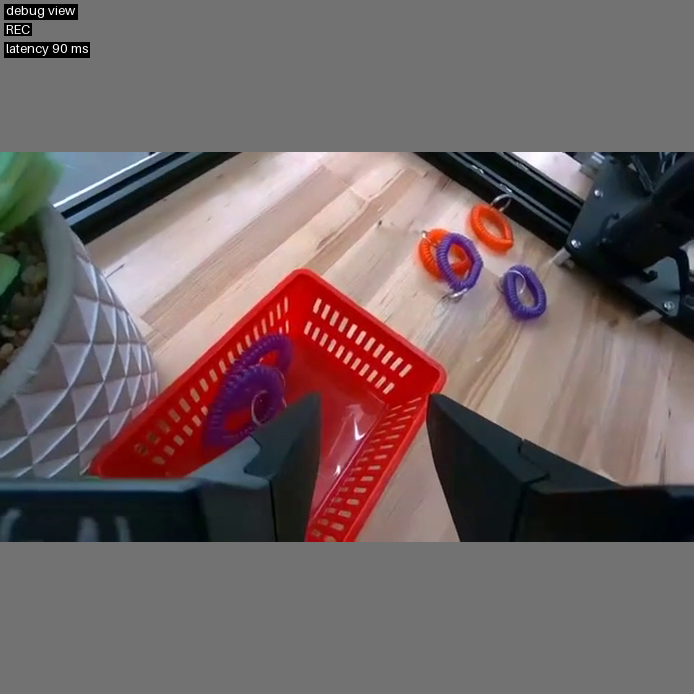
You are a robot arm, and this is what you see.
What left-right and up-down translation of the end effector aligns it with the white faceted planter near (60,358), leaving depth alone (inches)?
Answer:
left by 4, up by 1
